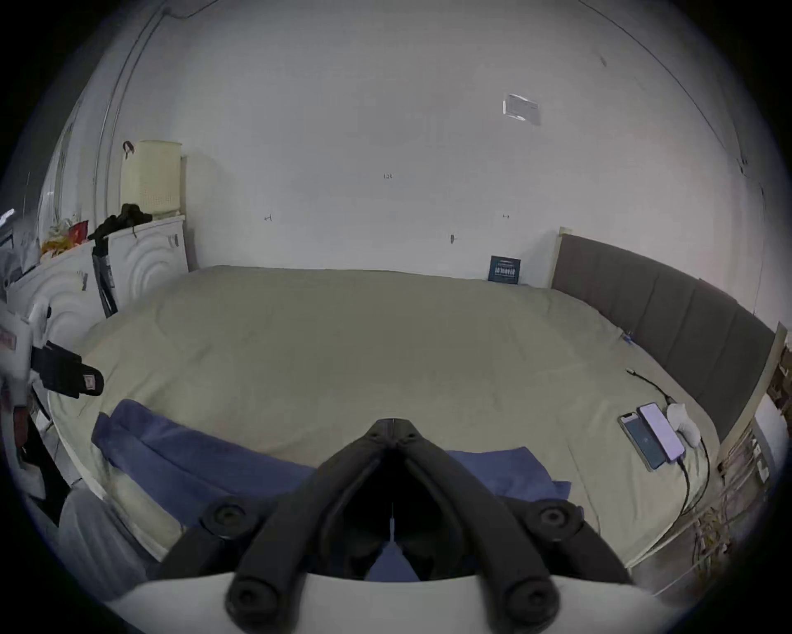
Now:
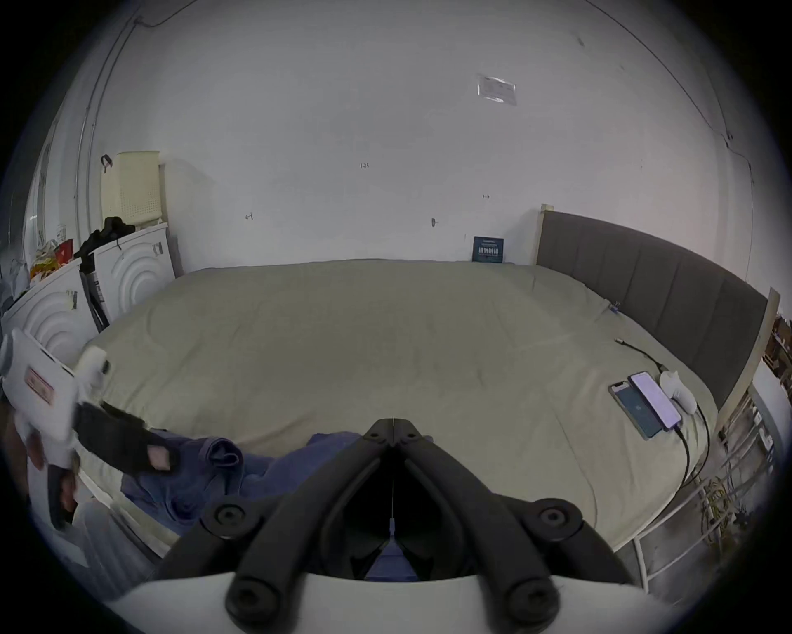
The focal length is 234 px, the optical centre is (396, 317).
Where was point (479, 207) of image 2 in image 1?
[499, 227]
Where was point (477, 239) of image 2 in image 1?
[494, 259]
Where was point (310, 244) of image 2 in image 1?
[327, 250]
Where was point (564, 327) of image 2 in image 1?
[577, 354]
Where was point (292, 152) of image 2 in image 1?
[316, 157]
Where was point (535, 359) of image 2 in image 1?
[549, 385]
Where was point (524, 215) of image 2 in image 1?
[542, 237]
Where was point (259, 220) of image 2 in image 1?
[278, 221]
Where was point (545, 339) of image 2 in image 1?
[559, 365]
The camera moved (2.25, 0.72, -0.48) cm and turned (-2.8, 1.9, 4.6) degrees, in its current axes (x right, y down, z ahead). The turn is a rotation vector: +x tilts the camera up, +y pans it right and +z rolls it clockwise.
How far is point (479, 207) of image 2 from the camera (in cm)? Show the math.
In image 1: (499, 227)
Lens distortion: too large to triangulate
Depth by eye ≈ 106.0 cm
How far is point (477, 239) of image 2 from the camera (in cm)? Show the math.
In image 1: (494, 259)
Lens distortion: small
Without the rotation = (494, 259) rotated by (2.8, -1.9, -4.6) degrees = (481, 240)
Shift in x = 481 - 477 = 4 px, too small to triangulate
Depth by eye ≈ 113.5 cm
